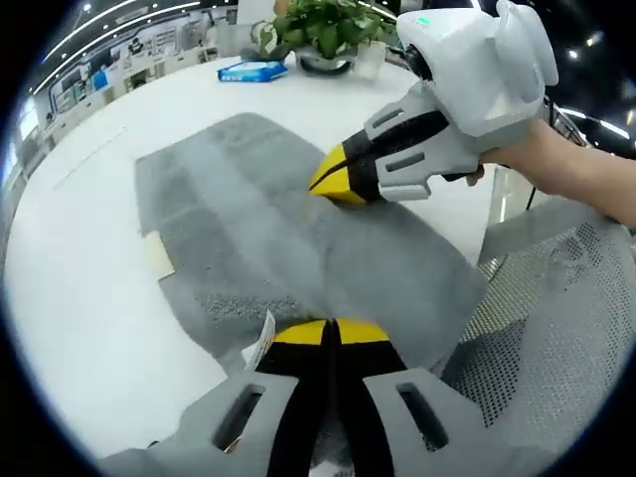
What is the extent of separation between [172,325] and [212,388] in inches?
1.94

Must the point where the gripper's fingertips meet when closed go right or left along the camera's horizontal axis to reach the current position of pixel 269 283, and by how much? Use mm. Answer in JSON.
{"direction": "left", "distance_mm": 32}

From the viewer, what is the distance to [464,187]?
253 mm

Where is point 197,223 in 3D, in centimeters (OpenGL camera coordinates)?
(-9.9, 0.6, -14.0)

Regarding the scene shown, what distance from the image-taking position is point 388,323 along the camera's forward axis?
11.6 cm

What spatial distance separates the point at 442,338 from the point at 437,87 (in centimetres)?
14.2

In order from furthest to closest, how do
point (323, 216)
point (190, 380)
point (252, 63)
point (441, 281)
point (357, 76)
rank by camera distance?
point (357, 76)
point (252, 63)
point (323, 216)
point (441, 281)
point (190, 380)

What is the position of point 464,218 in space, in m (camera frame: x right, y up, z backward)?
(0.164, 0.016, -0.212)

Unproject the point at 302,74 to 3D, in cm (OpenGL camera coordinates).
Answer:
(-6.9, 45.1, -48.1)

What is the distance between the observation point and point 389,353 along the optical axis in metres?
0.074

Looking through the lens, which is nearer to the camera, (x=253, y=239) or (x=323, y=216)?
(x=253, y=239)

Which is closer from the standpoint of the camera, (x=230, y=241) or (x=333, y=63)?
(x=230, y=241)

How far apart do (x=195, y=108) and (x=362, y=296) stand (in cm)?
41.0

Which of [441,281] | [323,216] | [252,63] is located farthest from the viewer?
[252,63]

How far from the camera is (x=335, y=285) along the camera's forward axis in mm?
131

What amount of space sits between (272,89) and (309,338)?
0.456 meters

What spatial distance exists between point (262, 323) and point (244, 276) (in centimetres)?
3.2

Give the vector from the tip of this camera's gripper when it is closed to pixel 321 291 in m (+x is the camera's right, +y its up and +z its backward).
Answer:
(-0.001, 0.013, -0.003)

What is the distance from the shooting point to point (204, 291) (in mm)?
113

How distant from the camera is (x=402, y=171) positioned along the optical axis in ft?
0.398

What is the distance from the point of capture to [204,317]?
105mm

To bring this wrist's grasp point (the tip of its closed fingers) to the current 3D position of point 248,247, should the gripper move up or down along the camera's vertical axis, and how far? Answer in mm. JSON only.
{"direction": "up", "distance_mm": 39}

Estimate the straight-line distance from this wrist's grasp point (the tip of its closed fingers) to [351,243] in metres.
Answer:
0.052

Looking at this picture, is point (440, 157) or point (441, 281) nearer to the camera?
point (440, 157)

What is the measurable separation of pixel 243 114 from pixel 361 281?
0.892ft

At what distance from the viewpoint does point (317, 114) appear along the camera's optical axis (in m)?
0.300

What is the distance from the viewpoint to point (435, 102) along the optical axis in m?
0.107
